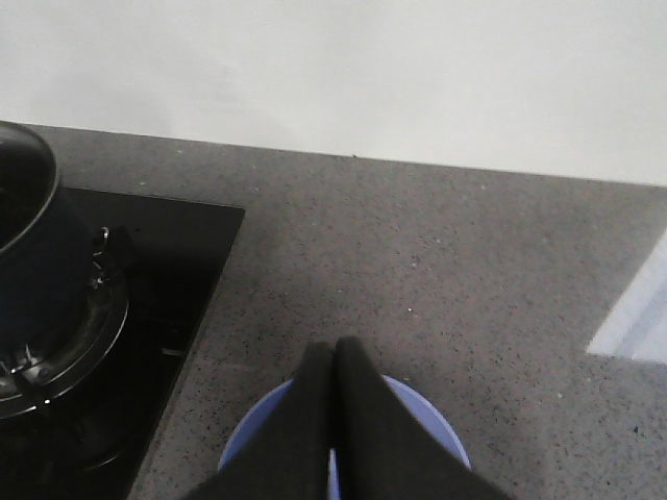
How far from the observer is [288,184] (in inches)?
22.42

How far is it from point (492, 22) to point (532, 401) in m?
0.33

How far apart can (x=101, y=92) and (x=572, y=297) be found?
54.9 centimetres

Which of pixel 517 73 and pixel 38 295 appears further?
pixel 517 73

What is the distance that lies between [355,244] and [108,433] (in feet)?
0.88

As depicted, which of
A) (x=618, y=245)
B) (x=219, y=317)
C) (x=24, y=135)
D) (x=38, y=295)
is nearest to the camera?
(x=38, y=295)

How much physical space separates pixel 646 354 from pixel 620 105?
0.24m

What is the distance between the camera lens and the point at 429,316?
45.4 centimetres

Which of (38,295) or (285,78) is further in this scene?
(285,78)

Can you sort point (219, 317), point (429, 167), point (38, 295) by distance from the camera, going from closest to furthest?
point (38, 295)
point (219, 317)
point (429, 167)

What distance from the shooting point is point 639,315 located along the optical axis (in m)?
0.45

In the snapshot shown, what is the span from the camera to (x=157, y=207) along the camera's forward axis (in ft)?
1.78

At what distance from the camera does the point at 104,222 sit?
20.85 inches

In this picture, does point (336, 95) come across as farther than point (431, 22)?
Yes

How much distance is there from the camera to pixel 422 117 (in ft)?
1.79

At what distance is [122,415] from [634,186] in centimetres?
54.8

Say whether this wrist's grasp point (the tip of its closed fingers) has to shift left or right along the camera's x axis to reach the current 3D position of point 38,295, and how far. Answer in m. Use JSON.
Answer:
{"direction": "left", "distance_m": 0.202}

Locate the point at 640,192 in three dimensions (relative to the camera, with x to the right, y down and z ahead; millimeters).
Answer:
(326, -51, 554)

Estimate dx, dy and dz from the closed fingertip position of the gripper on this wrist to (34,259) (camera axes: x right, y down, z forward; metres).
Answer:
(-0.196, -0.018, 0.215)

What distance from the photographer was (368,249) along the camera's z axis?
0.51 m

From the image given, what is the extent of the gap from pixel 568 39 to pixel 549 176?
157 millimetres

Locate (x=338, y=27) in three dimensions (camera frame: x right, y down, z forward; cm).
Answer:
(0.1, -20.3, 49.1)

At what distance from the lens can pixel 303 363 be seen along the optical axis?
10.1 cm

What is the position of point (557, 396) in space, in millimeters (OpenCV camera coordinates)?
(172, 123, 403)

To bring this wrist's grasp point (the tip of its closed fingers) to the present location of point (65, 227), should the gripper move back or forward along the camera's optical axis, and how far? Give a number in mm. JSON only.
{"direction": "forward", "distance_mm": 244}

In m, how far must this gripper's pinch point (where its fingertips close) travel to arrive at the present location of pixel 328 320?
0.34

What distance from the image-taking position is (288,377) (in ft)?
1.36
